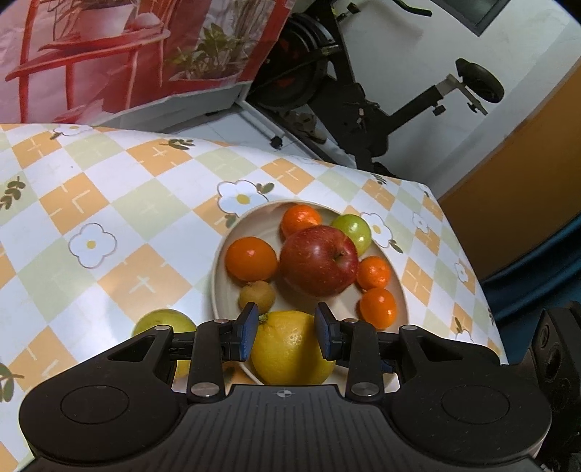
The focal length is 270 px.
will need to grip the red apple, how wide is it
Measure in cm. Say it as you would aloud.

Six centimetres.

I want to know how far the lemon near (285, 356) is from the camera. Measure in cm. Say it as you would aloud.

Fifteen centimetres.

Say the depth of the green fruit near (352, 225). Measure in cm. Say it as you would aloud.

Twenty-six centimetres.

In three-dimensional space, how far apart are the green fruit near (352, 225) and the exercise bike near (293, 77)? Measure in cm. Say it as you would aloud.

One hundred six centimetres.

